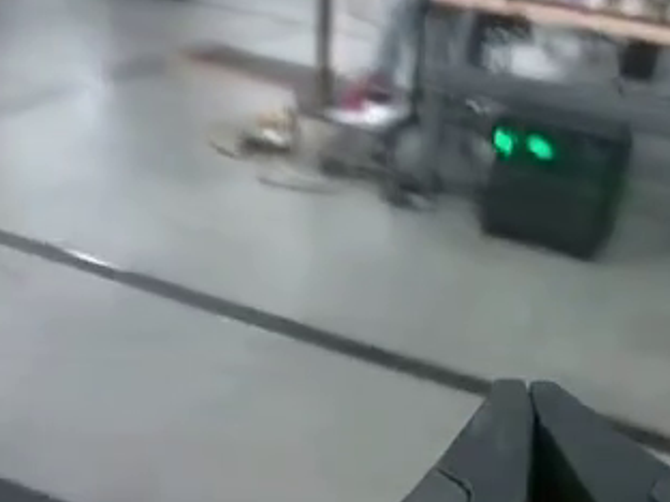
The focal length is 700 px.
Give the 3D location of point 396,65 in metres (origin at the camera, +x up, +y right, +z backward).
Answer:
(0.879, 0.302, -3.366)

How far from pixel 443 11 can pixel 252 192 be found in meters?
1.04

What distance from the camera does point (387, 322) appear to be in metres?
2.16

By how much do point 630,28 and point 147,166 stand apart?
2.00 meters

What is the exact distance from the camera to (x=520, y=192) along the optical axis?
2.56 metres

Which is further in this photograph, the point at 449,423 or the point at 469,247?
the point at 469,247

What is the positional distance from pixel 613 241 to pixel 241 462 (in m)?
1.73

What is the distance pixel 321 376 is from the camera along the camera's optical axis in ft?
6.37

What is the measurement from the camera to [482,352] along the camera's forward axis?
202.5cm

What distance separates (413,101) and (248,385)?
1.84 meters

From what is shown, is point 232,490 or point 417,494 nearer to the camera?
point 417,494

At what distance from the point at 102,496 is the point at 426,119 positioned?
1.89 meters

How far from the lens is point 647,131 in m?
2.44

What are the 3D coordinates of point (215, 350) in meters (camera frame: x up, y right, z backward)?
(-0.283, -0.323, -2.041)

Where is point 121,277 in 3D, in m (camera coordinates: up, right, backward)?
(-0.089, -0.658, -2.360)

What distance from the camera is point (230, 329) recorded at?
2.13 metres

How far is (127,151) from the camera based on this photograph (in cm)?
326.0

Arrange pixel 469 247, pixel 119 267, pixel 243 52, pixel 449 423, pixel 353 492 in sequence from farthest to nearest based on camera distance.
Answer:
pixel 243 52 → pixel 469 247 → pixel 119 267 → pixel 449 423 → pixel 353 492

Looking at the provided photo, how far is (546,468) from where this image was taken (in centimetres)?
8.4

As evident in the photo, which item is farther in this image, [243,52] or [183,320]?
[243,52]

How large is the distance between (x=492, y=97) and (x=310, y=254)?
0.91m

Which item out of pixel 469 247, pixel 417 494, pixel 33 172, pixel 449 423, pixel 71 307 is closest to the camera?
pixel 417 494

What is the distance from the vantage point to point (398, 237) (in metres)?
2.65
